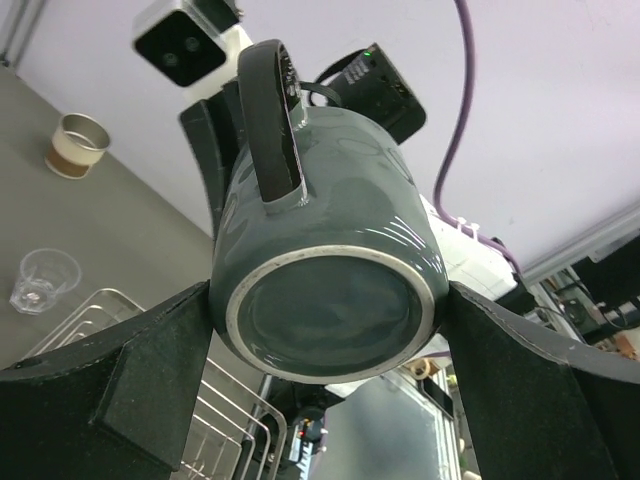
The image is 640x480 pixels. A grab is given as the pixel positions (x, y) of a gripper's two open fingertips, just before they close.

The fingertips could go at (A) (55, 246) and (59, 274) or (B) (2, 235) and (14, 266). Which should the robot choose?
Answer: A

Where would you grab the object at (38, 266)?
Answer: [[11, 265], [84, 280]]

